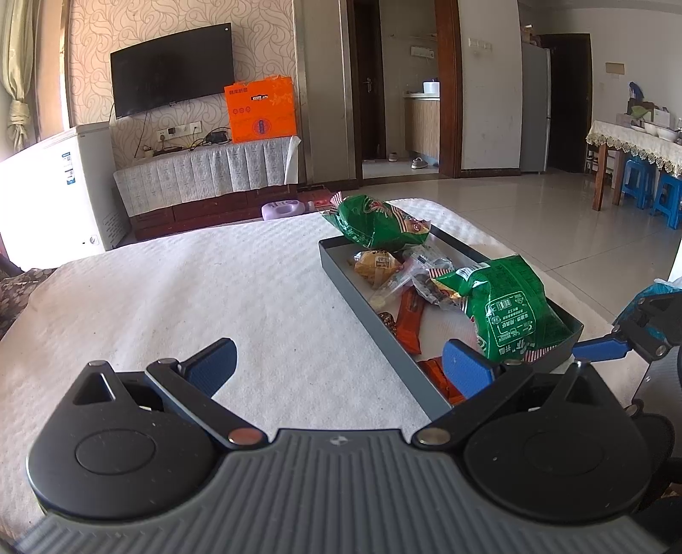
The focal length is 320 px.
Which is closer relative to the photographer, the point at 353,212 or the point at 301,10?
the point at 353,212

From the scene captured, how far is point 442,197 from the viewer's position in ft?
7.41

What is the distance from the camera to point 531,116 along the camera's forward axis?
2663 mm

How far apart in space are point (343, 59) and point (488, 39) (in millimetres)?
1482

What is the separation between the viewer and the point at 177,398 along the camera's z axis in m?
0.07

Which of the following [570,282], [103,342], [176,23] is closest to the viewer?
[103,342]

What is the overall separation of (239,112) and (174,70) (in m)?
0.72

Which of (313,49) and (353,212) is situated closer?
(353,212)

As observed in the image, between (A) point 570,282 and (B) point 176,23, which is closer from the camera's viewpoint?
(A) point 570,282

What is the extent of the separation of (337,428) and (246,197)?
1.92 meters

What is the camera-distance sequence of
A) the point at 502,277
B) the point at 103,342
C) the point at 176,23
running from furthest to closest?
the point at 176,23
the point at 103,342
the point at 502,277

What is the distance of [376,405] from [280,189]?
6.237 feet

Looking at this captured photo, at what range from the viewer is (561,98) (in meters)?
3.11

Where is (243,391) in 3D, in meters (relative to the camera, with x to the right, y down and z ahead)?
(-0.091, 0.115, 0.269)

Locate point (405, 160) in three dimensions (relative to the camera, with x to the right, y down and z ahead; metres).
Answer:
(0.753, -1.259, 3.567)

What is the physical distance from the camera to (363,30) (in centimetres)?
294.7

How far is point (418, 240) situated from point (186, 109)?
2.26 m

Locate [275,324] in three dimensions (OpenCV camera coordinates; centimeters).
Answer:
(-7.5, 6.6, 35.5)

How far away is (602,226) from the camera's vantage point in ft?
5.65

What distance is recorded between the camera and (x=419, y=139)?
339.1 cm

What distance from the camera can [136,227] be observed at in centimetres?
181.2

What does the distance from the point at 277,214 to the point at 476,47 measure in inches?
92.38

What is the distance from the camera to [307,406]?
0.833 ft
